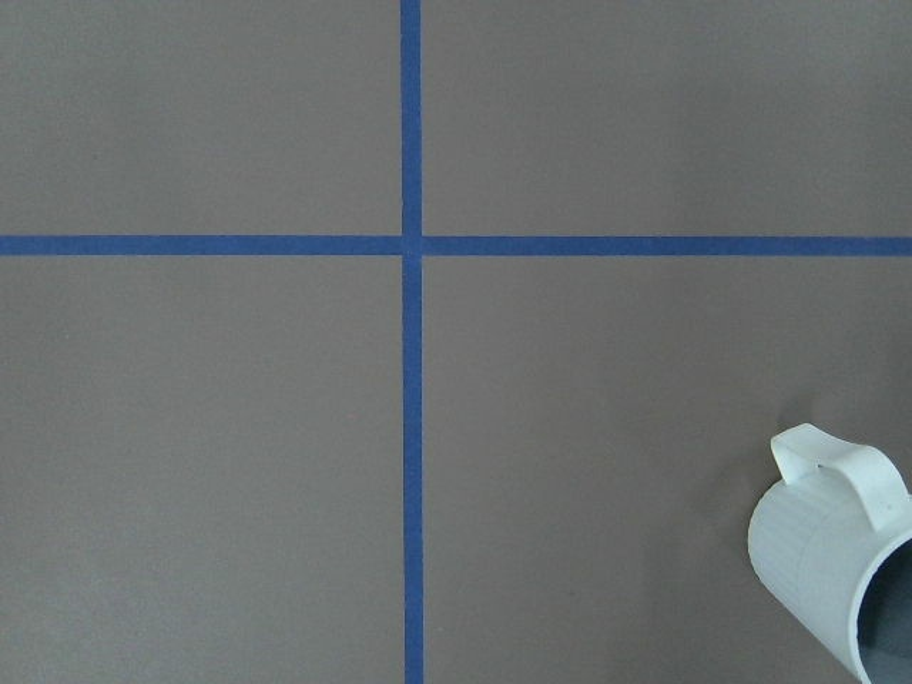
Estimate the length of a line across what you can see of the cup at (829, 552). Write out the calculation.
True size ≈ 9.2 cm
Opposite edges: (829, 435), (829, 651)
Size in the image = 651 − 435 = 216 px
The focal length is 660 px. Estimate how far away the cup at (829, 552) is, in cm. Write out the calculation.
Distance from the camera = focal length × true size / size in the image = 660 × 9.2 / 216 = 28.1 cm
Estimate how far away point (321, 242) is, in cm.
33.6
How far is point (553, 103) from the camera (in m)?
0.333
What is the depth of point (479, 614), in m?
0.351
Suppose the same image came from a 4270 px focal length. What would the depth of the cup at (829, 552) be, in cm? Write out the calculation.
Distance from the camera = focal length × true size / size in the image = 4270 × 9.2 / 216 = 181.9 cm
